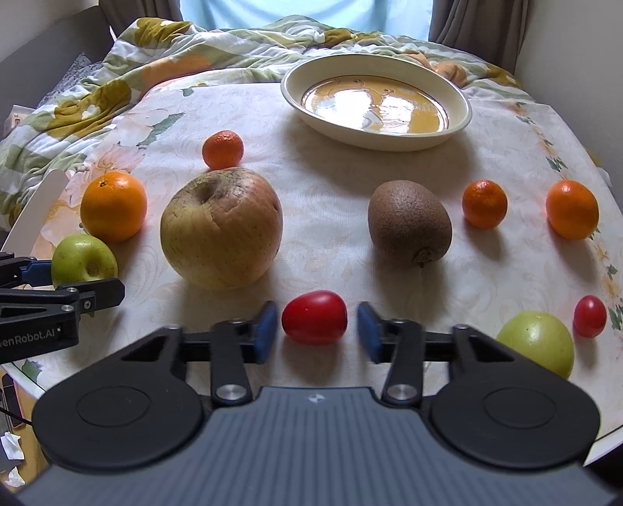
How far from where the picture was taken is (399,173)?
0.231m

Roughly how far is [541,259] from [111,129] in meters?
0.973

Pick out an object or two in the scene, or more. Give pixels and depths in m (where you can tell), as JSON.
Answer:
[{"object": "small tomato", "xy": [590, 315]}, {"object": "small mandarin", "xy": [484, 203], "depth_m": 0.180}, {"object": "larger orange", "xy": [572, 215]}]

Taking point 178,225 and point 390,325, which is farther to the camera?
point 178,225

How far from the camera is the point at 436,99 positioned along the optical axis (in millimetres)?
292

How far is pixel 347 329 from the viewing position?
158 millimetres

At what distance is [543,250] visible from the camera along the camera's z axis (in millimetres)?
185

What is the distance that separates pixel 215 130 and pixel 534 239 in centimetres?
31.6

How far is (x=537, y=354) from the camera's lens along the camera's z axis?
4.15 inches

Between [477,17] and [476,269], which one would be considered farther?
[477,17]

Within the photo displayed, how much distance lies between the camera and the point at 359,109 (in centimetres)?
28.0

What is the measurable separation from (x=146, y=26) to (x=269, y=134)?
104.4 centimetres

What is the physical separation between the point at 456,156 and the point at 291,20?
1167mm

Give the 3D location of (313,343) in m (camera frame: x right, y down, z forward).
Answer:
(-0.001, 0.054, 0.145)

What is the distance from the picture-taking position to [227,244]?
5.20 inches

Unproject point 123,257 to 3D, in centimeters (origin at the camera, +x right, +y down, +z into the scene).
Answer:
(-14.6, 1.4, 18.6)

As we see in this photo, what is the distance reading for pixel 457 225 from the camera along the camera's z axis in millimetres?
200
